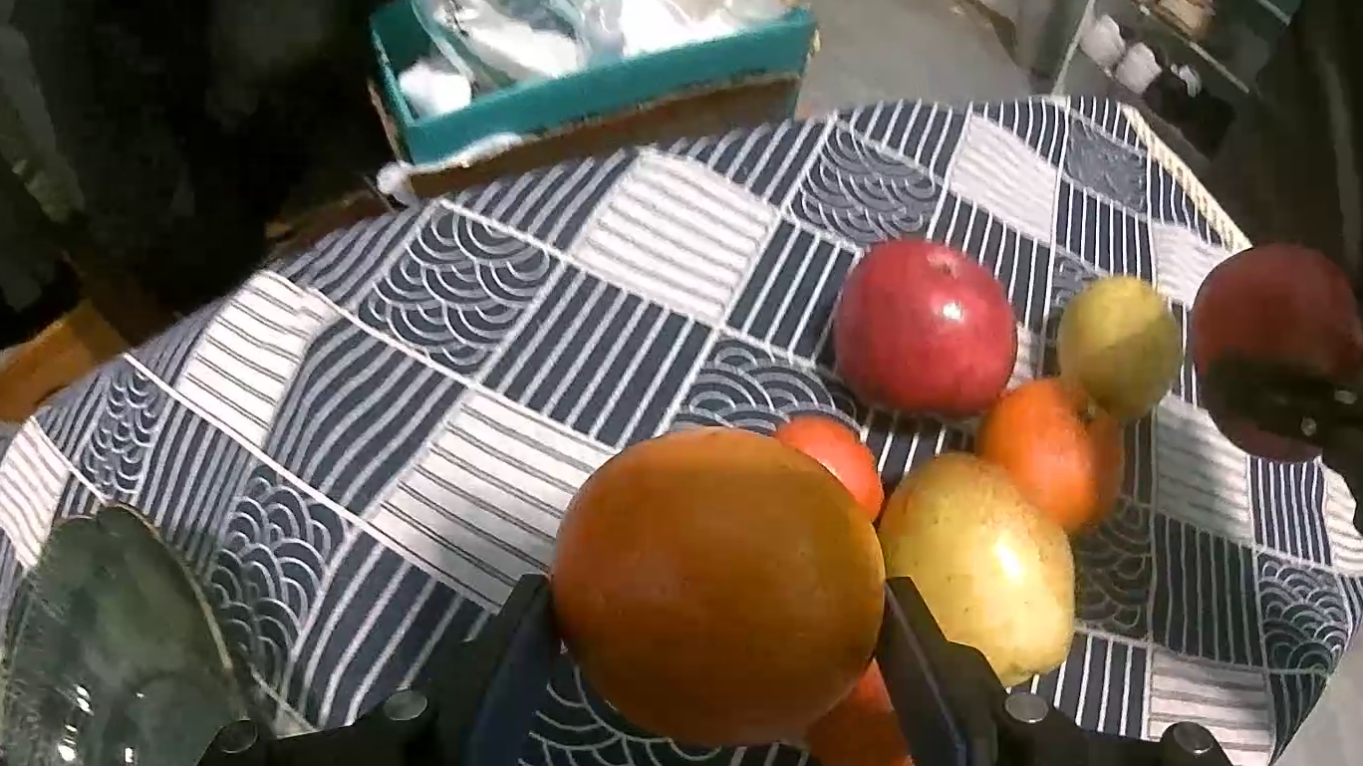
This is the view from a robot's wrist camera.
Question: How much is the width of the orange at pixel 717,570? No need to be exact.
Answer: 6 cm

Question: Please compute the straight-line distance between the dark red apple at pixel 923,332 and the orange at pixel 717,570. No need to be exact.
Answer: 14 cm

